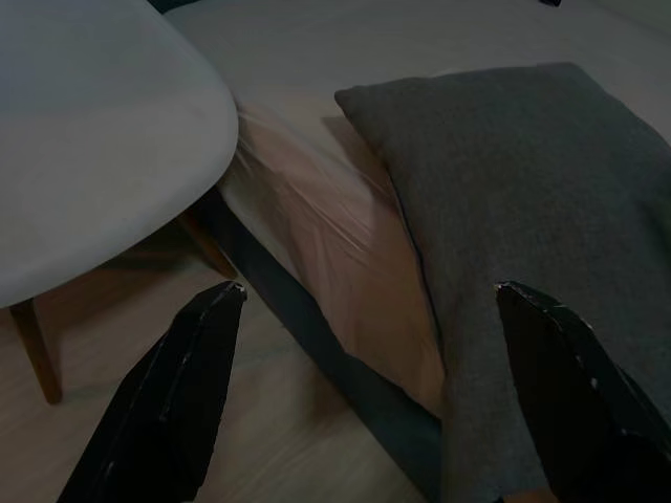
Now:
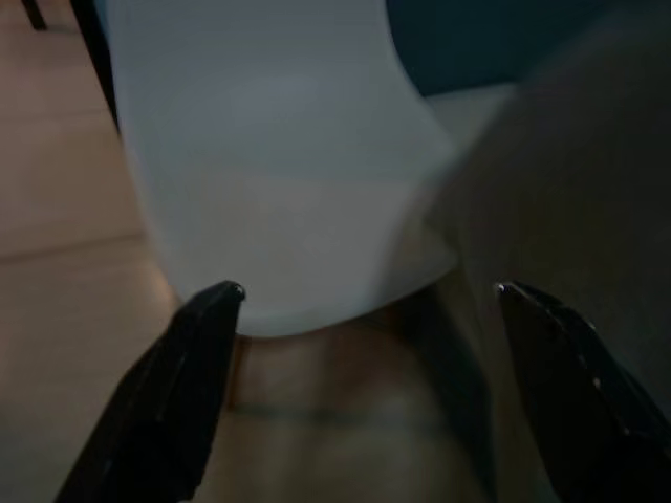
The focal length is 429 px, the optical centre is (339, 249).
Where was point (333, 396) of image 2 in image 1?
hidden
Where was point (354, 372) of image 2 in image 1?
hidden
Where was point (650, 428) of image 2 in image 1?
on the gripper
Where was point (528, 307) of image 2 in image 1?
on the gripper
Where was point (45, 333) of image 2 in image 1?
out of view
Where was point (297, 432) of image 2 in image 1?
hidden
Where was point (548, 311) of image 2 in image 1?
on the gripper
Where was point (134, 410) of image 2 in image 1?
on the gripper
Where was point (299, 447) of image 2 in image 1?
hidden
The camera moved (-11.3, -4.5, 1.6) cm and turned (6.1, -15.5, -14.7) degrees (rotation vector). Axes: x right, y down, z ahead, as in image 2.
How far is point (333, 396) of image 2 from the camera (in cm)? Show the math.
In image 1: hidden, so can't triangulate
Depth ≈ 81.5 cm
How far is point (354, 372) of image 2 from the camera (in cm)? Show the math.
In image 1: hidden, so can't triangulate
Depth ≈ 83.9 cm
